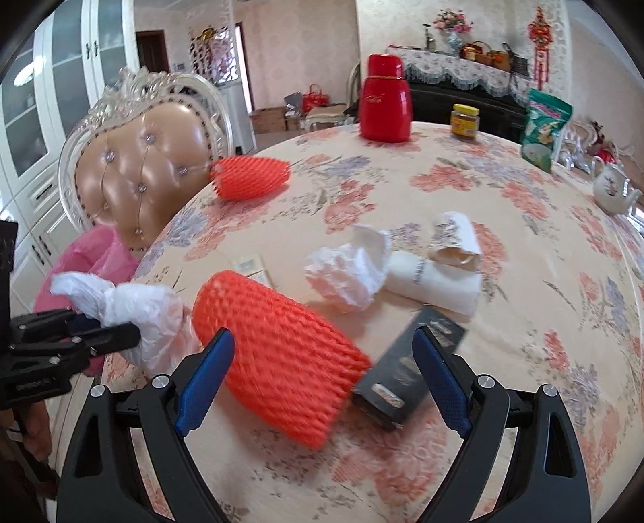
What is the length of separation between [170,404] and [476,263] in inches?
9.83

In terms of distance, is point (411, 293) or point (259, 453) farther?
point (411, 293)

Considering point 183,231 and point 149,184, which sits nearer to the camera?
point 183,231

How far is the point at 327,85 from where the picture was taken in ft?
10.144

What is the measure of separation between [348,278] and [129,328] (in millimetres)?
165

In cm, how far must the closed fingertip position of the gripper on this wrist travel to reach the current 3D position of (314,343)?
1.7

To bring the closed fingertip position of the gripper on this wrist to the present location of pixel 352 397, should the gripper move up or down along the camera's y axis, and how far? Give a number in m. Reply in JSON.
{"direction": "down", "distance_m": 0.047}

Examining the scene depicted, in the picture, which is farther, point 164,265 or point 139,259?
point 139,259

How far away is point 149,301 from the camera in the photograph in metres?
0.141

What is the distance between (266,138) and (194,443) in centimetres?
398.2

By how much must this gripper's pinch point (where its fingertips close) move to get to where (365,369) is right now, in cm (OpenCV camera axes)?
(2.6, 2.9, 1.7)

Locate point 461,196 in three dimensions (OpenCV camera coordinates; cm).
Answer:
(22.7, -11.4, 35.4)

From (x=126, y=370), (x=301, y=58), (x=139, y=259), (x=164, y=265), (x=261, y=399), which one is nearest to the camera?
(x=261, y=399)

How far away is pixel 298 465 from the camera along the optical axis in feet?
0.416

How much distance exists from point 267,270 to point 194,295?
87mm

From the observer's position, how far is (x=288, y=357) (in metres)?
0.131

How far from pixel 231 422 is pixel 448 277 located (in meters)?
0.217

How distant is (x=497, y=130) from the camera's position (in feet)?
5.529

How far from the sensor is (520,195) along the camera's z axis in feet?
1.189

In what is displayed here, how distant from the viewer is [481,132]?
2.276ft

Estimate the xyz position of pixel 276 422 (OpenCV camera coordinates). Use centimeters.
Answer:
(-2.6, 8.6, 11.5)

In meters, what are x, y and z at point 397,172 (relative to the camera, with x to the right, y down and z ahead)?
(0.136, -0.172, 0.422)

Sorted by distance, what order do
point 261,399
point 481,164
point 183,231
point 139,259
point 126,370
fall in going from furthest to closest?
1. point 139,259
2. point 481,164
3. point 183,231
4. point 126,370
5. point 261,399

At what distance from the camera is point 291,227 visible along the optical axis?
31.7 cm

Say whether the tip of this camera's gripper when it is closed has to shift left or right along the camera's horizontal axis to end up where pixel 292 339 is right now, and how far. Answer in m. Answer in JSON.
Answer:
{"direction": "left", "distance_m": 0.019}

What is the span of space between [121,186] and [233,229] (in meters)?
0.439

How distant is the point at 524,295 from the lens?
8.21 inches
